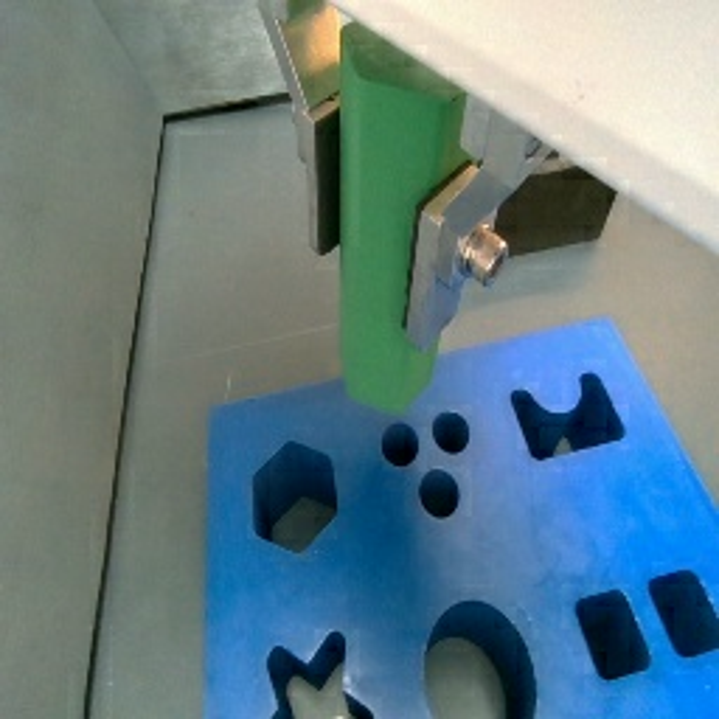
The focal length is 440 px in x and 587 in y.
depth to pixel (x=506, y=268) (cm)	34.2
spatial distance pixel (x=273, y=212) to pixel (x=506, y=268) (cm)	20.0
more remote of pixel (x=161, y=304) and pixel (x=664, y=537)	pixel (x=161, y=304)
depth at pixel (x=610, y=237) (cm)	35.4
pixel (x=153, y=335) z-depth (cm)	32.6
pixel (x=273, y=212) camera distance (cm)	38.7
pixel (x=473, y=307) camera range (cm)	32.5
